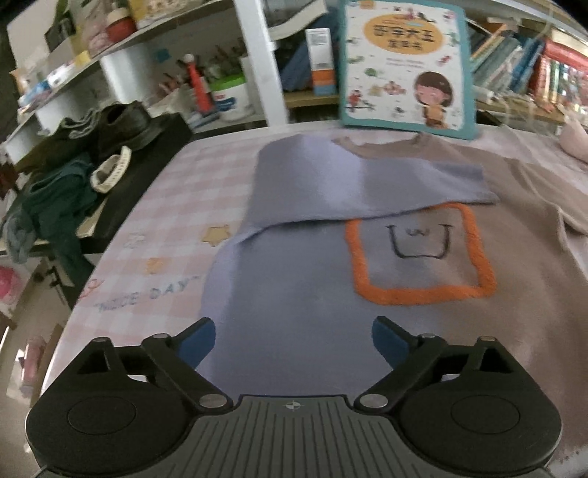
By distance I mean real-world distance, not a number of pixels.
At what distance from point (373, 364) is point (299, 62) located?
56.1 cm

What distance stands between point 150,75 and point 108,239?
23.18 inches

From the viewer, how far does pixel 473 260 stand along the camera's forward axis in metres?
0.214

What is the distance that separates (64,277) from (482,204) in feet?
4.616

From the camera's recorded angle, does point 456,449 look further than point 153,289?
No

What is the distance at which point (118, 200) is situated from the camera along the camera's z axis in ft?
1.263

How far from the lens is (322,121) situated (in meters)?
0.479

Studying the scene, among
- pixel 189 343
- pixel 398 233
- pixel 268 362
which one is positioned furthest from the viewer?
pixel 398 233

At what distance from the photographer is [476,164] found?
288 millimetres

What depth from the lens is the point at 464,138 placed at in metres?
0.372

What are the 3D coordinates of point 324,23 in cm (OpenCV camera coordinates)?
(5.8, -44.8, 38.9)

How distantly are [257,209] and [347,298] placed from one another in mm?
141

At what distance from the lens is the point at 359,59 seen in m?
0.382

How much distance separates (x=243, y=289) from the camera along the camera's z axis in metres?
0.241

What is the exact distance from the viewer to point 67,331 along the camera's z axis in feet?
0.822

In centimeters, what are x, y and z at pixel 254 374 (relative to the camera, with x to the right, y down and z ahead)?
(-2.9, 8.7, 18.5)

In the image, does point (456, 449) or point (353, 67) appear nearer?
point (456, 449)

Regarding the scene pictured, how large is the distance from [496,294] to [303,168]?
0.793ft

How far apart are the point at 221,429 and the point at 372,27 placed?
558mm

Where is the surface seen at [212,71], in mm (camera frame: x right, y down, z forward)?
(-204, -452, 549)

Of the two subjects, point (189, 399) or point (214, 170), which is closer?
point (189, 399)

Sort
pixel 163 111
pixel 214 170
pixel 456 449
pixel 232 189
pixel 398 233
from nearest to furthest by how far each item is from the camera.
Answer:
pixel 456 449
pixel 398 233
pixel 232 189
pixel 214 170
pixel 163 111

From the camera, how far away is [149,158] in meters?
0.438
